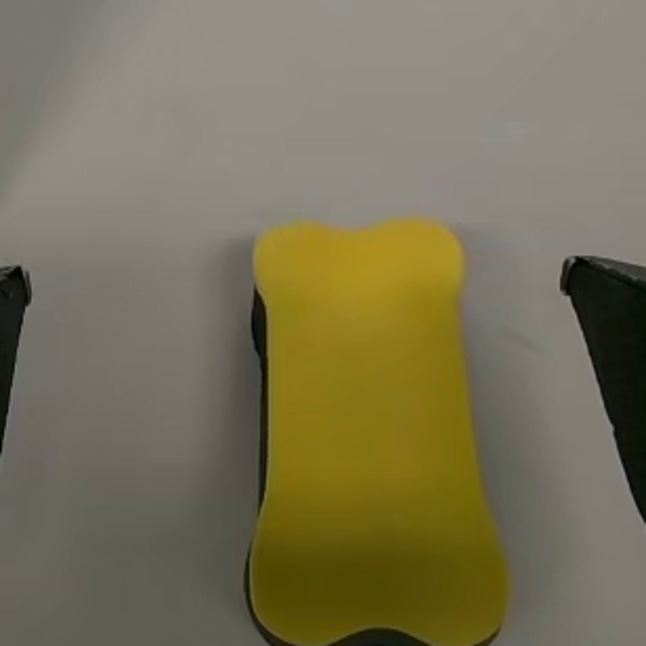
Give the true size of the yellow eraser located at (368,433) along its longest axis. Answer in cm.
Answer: Around 6.8 cm long.
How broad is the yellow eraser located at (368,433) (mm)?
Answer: 32 mm
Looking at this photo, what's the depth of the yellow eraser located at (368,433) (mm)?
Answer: Somewhere near 127 mm.
